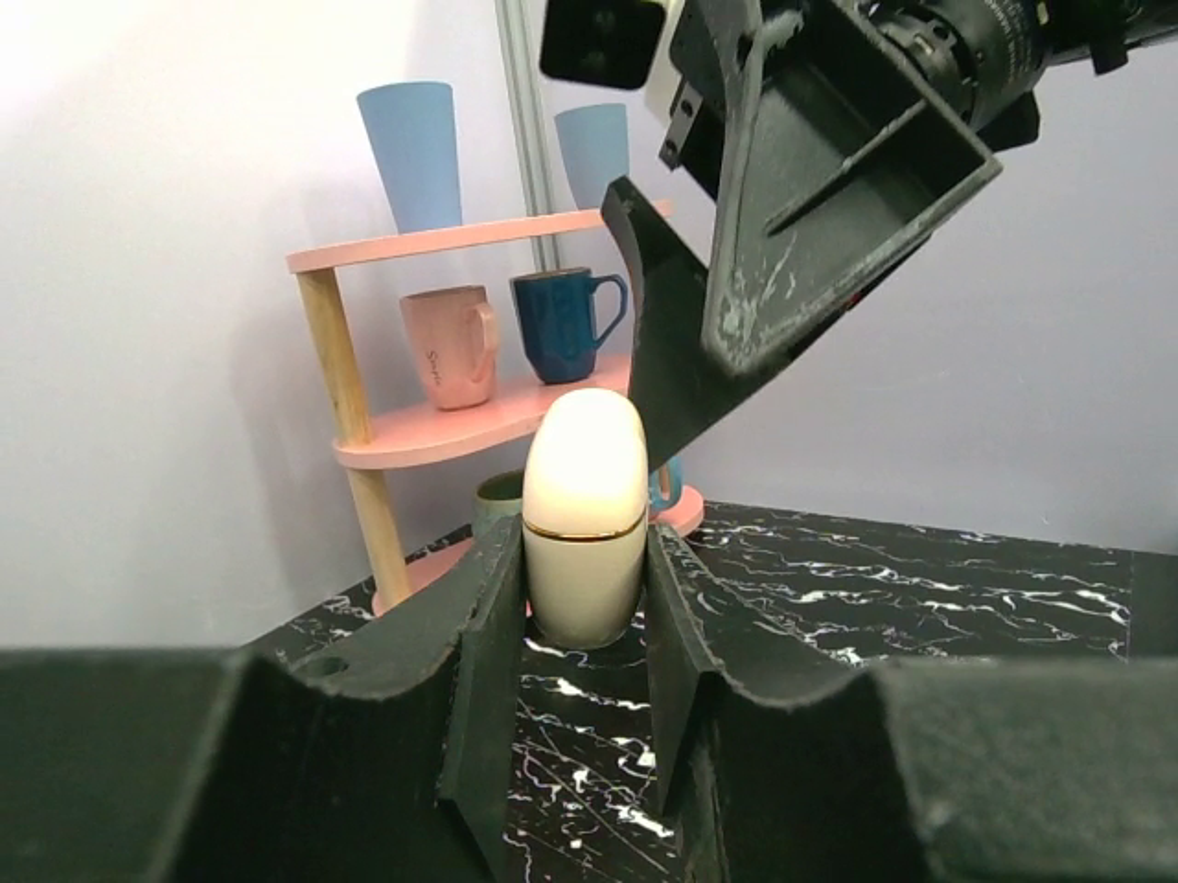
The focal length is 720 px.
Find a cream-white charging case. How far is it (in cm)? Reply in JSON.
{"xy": [586, 477], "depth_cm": 12.4}
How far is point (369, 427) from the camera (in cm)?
62.6
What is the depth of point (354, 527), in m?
0.807
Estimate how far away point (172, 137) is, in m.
0.622
